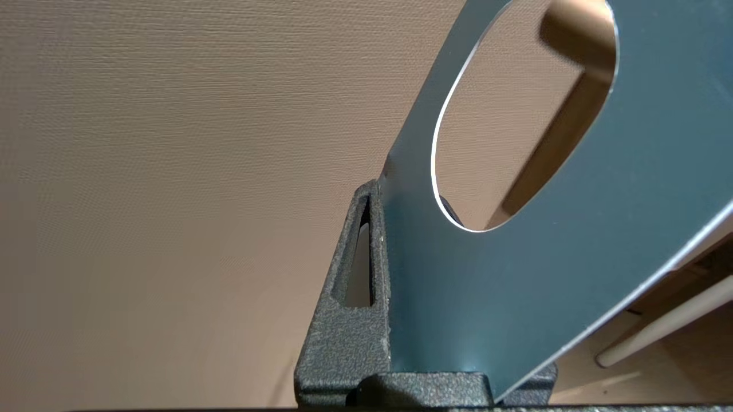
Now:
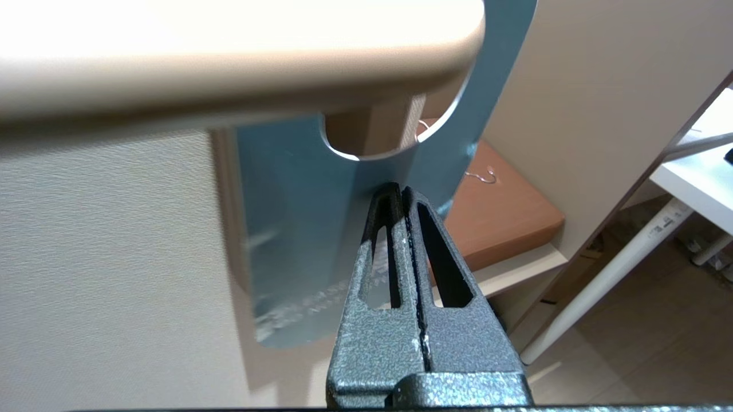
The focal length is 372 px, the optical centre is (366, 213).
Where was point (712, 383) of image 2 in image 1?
out of view
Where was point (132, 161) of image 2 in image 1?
[501, 107]
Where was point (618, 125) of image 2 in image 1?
out of view
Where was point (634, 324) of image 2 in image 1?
[732, 353]
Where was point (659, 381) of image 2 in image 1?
out of view
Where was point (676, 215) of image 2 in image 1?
out of view
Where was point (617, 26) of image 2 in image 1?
out of view
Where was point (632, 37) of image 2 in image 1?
out of view
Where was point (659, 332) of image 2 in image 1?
out of view
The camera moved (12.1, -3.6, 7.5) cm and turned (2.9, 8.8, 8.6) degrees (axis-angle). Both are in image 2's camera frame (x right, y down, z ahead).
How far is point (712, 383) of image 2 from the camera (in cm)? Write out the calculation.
Same point in image 1: out of view, so can't triangulate
Depth ≈ 116.1 cm
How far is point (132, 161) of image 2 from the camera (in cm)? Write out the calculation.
Same point in image 1: (501, 107)
Lens distortion: small
Corrected for the turn = (501, 107) rotated by (-2.9, -8.8, -8.6) degrees = (423, 117)
Shift in x = 423 - 132 = 291 px
Pixels from centre = 423 - 366 = 57 px
Depth = (focal length × move right - pixels from centre × move ahead) / shift = (372 × 12.1 - 57 × 7.5) / 291 = (4501.2 - 427.5) / 291 = 4073.7 / 291 = 14.0 cm
